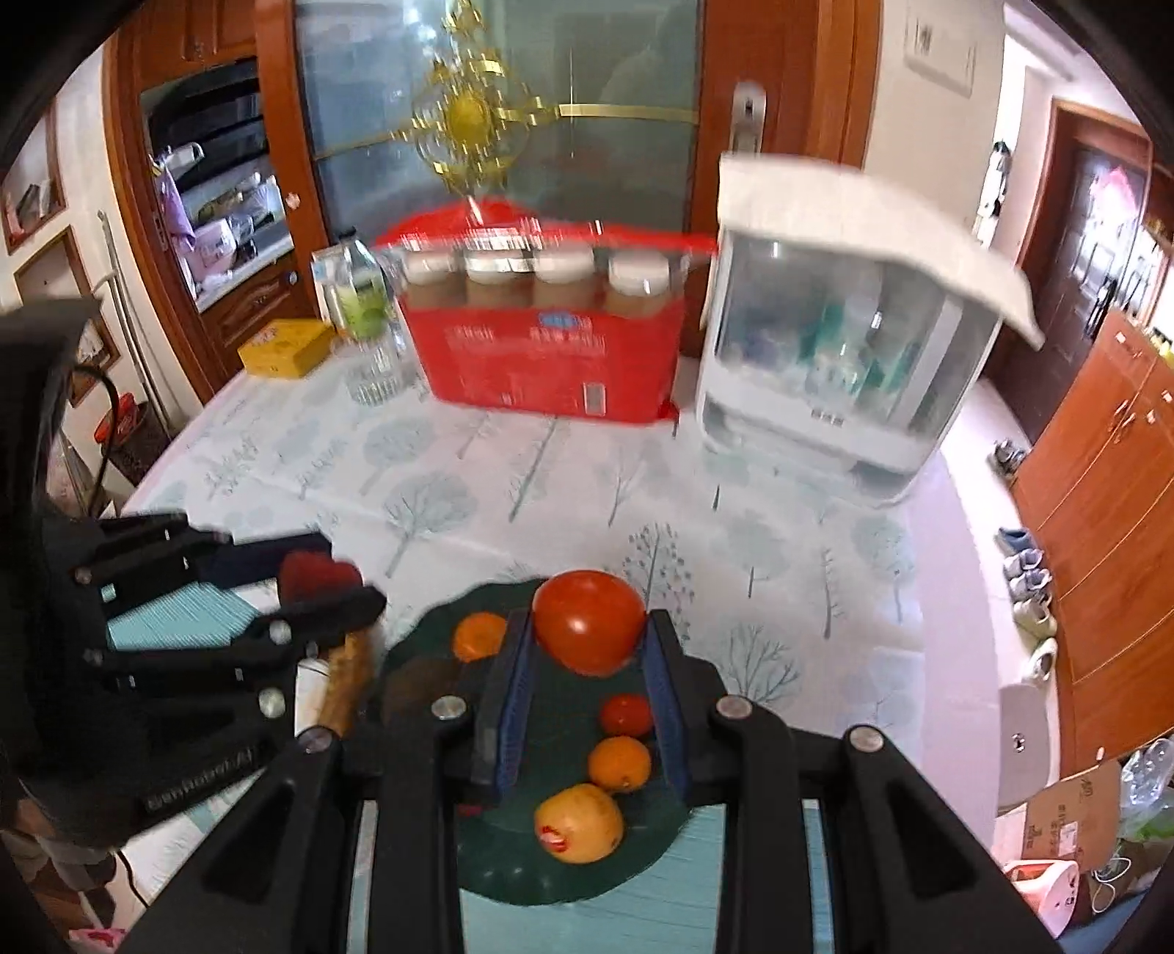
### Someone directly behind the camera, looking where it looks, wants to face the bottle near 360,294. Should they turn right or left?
Left.

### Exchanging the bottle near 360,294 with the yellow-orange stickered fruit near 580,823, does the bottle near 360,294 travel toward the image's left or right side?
Right.

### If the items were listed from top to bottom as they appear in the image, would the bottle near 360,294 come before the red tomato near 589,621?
Yes.

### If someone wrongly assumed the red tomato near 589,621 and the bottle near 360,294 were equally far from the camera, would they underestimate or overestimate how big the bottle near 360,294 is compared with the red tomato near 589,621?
Underestimate.

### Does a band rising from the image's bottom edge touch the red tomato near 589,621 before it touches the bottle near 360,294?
Yes.

